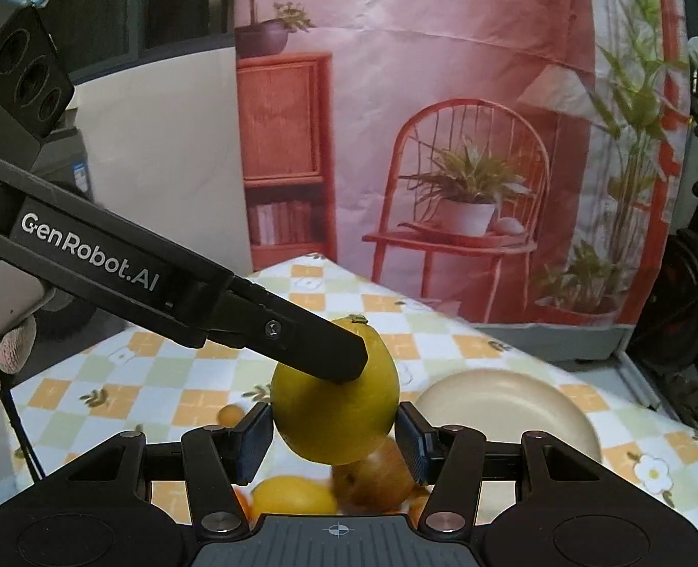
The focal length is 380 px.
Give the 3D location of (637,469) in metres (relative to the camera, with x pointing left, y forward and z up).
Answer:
(-0.308, 0.279, -0.183)

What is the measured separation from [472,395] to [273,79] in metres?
0.739

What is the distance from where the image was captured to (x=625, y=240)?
918mm

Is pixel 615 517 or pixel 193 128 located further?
pixel 193 128

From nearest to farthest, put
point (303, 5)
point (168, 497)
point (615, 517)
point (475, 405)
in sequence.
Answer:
point (615, 517), point (168, 497), point (475, 405), point (303, 5)

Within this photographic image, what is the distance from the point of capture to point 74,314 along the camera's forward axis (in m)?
0.975

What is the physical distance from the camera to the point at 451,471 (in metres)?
0.074

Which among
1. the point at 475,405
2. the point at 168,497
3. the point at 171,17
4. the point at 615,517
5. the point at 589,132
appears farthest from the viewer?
the point at 171,17

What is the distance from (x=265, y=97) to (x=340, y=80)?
16.8 cm

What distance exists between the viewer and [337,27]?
69.9 centimetres

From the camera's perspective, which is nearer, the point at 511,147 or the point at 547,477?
the point at 547,477

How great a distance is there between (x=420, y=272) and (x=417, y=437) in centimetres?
89.2

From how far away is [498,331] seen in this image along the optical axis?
106.3cm

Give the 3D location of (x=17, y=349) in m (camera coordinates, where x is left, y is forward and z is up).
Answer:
(0.111, 0.090, -0.019)

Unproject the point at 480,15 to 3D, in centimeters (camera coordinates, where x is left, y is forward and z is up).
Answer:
(-30.2, 67.7, 62.2)

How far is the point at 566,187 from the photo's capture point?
867mm

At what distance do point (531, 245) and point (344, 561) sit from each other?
3.385 feet

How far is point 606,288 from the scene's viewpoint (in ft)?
3.249

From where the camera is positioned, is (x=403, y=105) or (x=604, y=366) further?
(x=604, y=366)

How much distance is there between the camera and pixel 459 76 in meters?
0.751

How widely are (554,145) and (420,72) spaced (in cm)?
37.8

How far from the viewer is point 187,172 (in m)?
1.142
